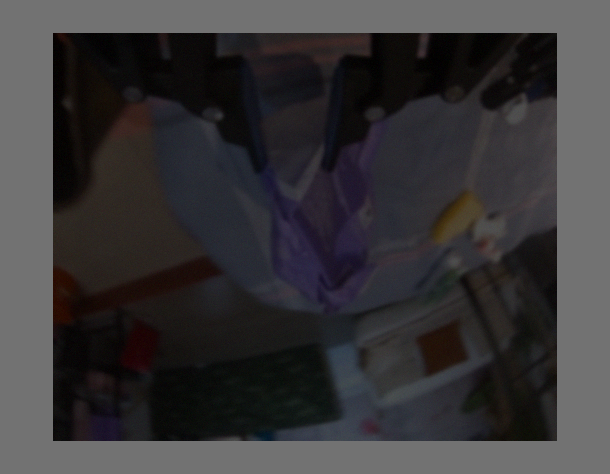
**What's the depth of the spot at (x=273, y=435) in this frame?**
81.6 inches

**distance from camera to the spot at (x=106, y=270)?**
46.4 inches

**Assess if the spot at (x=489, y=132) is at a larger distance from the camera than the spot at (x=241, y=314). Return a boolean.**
False

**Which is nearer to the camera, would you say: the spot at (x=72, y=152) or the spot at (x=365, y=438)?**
The spot at (x=72, y=152)

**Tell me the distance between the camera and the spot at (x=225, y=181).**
9.4 inches

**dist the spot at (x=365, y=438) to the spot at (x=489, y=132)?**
103.4 inches

